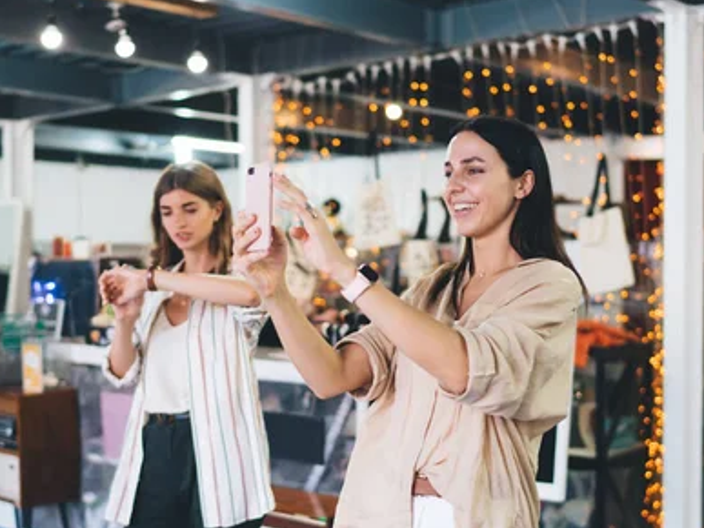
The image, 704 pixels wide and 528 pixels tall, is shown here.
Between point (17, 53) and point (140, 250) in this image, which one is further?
point (140, 250)

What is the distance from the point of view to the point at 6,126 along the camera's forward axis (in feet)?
31.0

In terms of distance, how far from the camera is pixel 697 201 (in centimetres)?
509

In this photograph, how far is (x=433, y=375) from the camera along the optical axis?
150 cm

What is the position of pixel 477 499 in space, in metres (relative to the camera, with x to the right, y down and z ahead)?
(0.19, 0.36, 1.58)

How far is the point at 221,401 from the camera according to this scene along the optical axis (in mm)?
2630

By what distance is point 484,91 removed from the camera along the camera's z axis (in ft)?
25.6

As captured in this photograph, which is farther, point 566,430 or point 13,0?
point 13,0

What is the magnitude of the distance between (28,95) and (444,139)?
3.48 meters

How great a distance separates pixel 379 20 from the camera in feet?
19.2

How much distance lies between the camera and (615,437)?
5107 mm

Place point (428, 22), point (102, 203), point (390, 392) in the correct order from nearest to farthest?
point (390, 392) < point (428, 22) < point (102, 203)

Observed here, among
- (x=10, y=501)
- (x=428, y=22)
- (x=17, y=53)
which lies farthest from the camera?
(x=17, y=53)

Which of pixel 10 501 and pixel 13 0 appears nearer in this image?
pixel 10 501

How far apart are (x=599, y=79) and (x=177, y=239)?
4221mm

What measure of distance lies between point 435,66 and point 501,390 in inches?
226

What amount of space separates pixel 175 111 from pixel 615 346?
5590 millimetres

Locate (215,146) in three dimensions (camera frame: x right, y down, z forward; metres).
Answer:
(-1.36, -1.17, 10.63)

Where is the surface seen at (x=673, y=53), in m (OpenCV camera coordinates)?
(1.57, -1.03, 5.04)

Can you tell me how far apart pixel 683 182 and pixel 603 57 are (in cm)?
97

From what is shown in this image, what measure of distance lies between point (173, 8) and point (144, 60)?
94 cm

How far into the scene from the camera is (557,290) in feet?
5.34

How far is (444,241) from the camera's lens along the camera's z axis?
6.37 m
